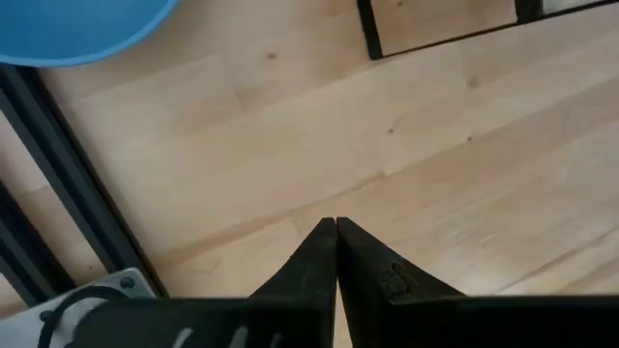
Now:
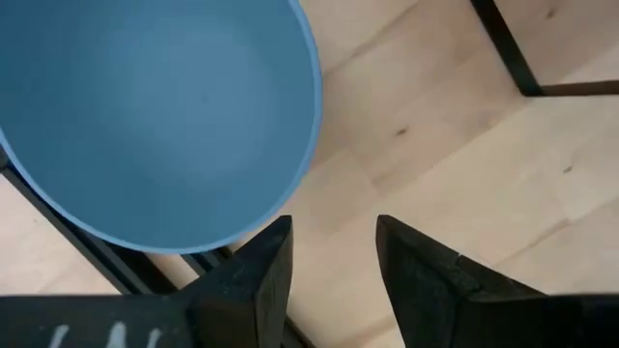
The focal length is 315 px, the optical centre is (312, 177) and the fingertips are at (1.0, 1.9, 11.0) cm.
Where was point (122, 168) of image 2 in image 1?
out of view
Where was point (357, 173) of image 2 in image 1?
[223, 82]
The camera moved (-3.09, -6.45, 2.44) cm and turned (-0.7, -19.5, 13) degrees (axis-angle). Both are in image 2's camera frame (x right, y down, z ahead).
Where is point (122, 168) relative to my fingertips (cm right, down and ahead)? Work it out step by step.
Match in image 1: out of view, so can't triangulate
Estimated depth ≈ 19.6 cm
Right of the camera ≈ -12.0 cm
Down from the camera ≈ -0.5 cm
Offset = (right, down, depth) - fingertips = (-12.0, -0.5, 19.6) - (1.0, 1.9, 11.0) = (-13.0, -2.4, 8.6) cm
Would closing now pinch that exact spot? no
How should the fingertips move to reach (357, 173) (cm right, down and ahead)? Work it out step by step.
Match in image 1: (223, 82)
Lens distortion: small
Without the rotation = (223, 82) rotated by (0.7, 19.5, -13) degrees = (313, 92)
Parallax in y = 92 - 173 = -81 px
Pixels from centre = 92 - 177 = -85 px
Depth = (focal length × move down - pixels from centre × move ahead) / parallax = (315 × (-6.45) - (-85) × 2.44) / (-81) = (-2031.75 - (-207.4)) / (-81) = -1824.35 / (-81) = 22.5 cm
Right of the camera = (x - centre x) × depth / focal length = (357 - 312) × 22.5 / 315 = 3.2 cm
Down from the camera = (y - centre y) × depth / focal length = (173 - 177) × 22.5 / 315 = -0.3 cm
Offset = (right, down, depth) - fingertips = (3.2, -0.3, 22.5) - (1.0, 1.9, 11.0) = (2.2, -2.2, 11.5) cm
Would closing now pinch that exact spot? no
